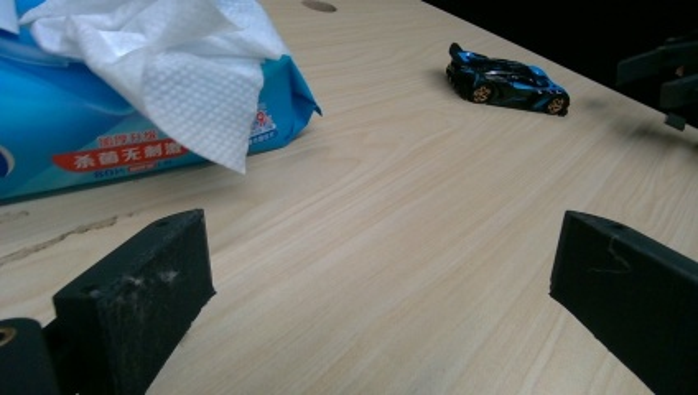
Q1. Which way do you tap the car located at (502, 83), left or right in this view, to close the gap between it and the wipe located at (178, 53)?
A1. left

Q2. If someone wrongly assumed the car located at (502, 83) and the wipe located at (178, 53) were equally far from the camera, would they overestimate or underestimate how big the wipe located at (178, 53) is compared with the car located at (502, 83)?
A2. overestimate

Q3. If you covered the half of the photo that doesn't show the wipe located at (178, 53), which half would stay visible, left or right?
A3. left

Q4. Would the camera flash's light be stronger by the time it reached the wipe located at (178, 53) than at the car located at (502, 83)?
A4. yes

